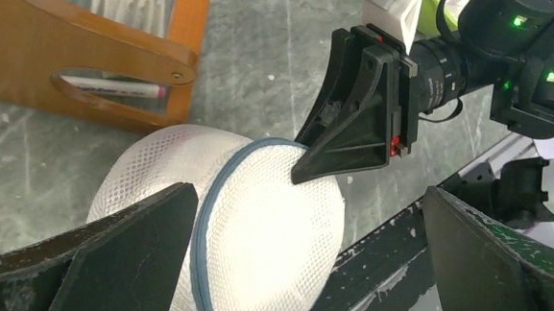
* **the laundry bag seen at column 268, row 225 range from camera (cm):** 31
* **lateral correction for the laundry bag:** left
